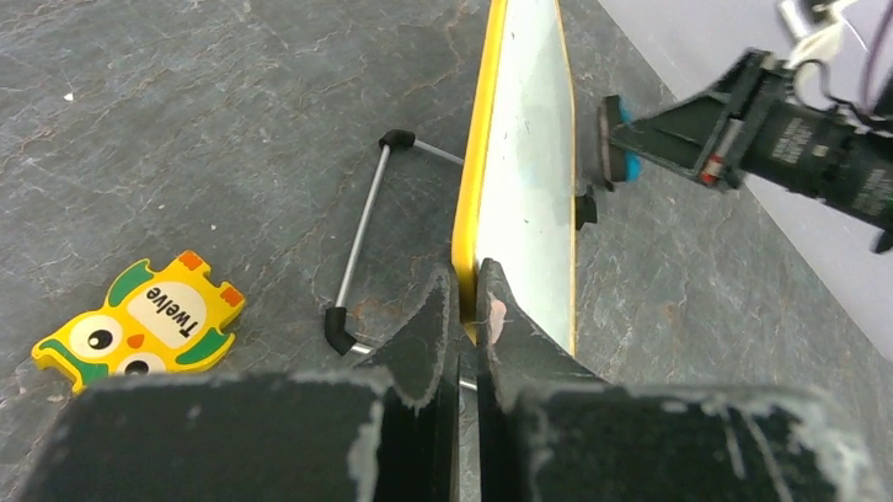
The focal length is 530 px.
| distance from fingertips to the small yellow-green toy | 16 cm |
